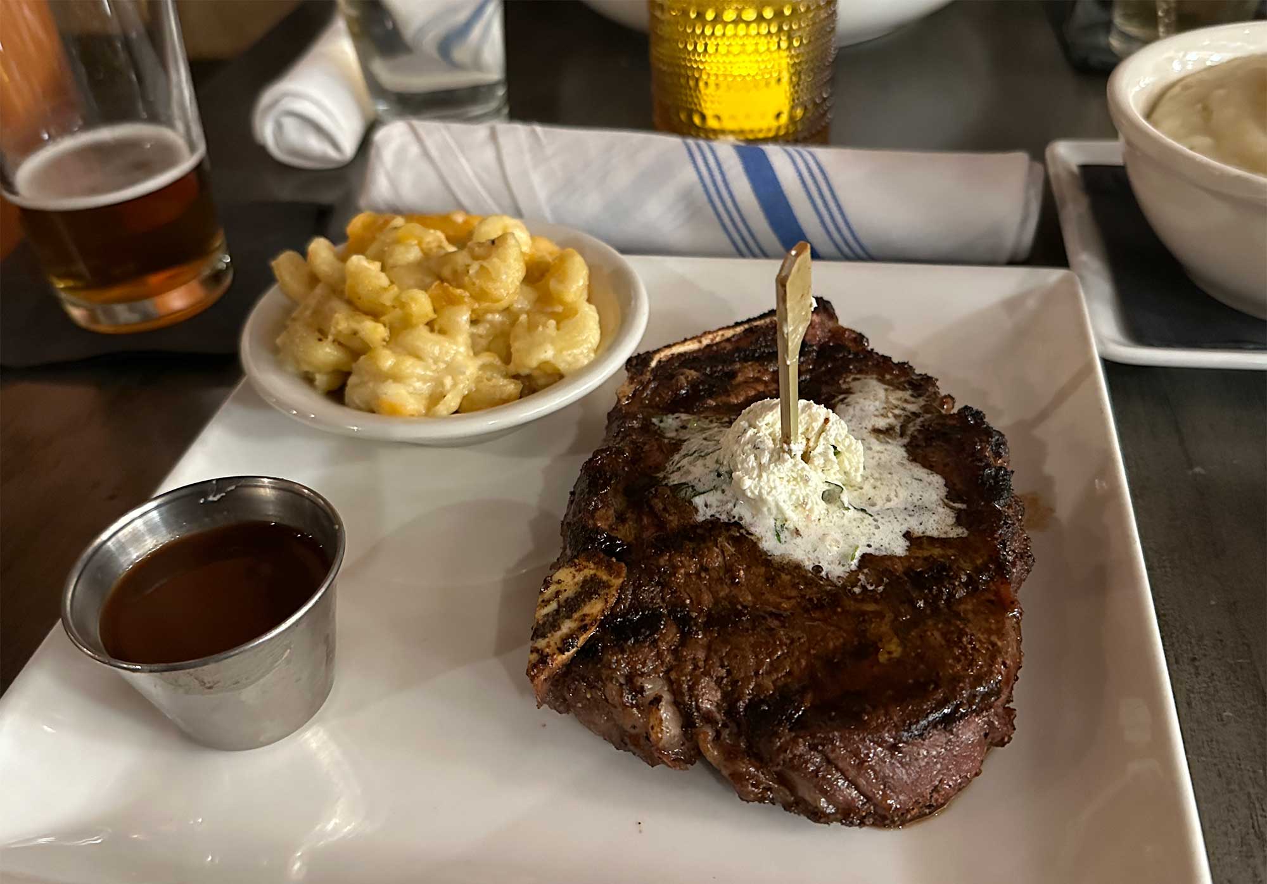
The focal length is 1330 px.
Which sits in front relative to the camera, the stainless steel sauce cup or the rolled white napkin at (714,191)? The stainless steel sauce cup
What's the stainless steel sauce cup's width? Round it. 6 centimetres
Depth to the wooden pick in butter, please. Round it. 32 centimetres
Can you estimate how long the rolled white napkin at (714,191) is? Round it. 24 centimetres
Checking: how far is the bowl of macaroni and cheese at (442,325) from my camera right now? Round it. 41 centimetres
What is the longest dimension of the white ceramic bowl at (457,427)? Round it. 12 centimetres
